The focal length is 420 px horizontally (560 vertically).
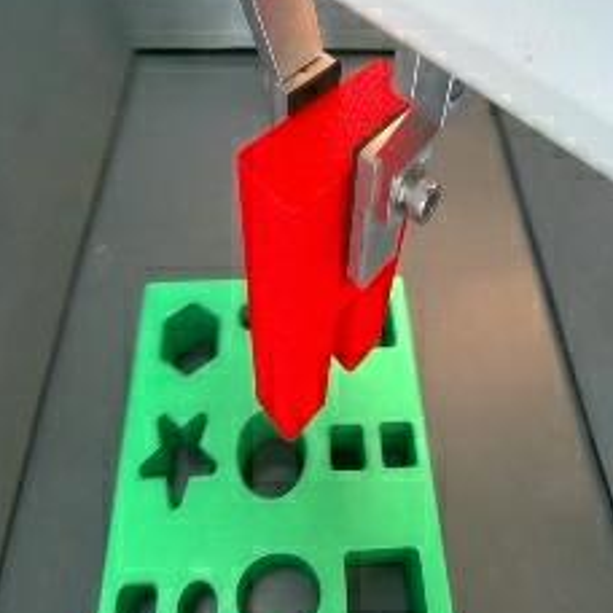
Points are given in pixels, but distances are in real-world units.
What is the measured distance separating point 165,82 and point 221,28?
0.097 meters

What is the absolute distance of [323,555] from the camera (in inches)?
11.20

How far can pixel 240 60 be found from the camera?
596 mm

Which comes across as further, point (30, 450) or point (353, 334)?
point (30, 450)

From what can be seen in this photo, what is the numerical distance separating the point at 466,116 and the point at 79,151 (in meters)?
0.480

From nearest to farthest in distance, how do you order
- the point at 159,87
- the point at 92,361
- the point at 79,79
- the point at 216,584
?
the point at 216,584 < the point at 92,361 < the point at 79,79 < the point at 159,87

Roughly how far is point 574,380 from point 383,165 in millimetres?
383

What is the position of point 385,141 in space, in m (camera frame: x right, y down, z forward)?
(0.020, -0.032, 0.108)

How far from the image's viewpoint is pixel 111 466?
1.168 ft

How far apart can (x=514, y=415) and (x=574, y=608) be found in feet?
0.393

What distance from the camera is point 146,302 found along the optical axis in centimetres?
36.6

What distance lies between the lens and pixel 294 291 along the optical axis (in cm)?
13.0

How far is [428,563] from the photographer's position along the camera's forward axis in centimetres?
28.3

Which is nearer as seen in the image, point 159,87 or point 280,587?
point 280,587

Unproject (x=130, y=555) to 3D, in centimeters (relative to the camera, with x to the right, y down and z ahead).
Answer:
(-11.9, 12.6, 28.2)

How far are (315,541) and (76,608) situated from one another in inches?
7.34

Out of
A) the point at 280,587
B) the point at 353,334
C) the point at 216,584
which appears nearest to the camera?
the point at 353,334

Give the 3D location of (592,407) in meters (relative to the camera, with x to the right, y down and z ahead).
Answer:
(0.259, 0.069, 0.375)

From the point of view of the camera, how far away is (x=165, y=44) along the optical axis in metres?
0.589

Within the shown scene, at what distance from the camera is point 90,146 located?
1.602ft

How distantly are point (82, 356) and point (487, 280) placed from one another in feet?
1.353

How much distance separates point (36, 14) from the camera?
0.478m

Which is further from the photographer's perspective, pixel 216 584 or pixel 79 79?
pixel 79 79
